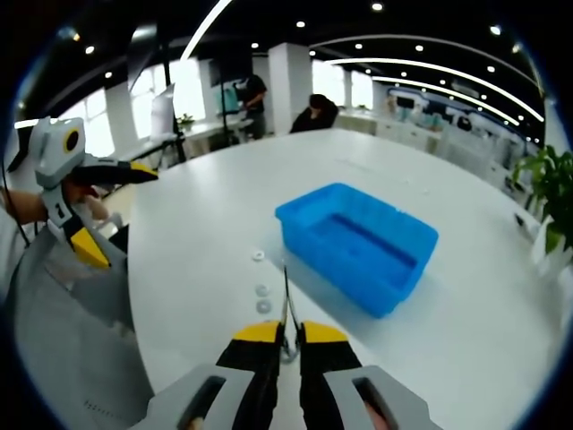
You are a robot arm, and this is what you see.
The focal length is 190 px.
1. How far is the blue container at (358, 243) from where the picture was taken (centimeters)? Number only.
24.3
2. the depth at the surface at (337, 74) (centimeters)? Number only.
392.5
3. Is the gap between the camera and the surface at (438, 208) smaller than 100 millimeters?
nope
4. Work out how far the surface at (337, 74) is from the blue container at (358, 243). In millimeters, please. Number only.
5845
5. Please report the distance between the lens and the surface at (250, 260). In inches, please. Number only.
9.2
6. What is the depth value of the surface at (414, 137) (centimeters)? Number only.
182.4
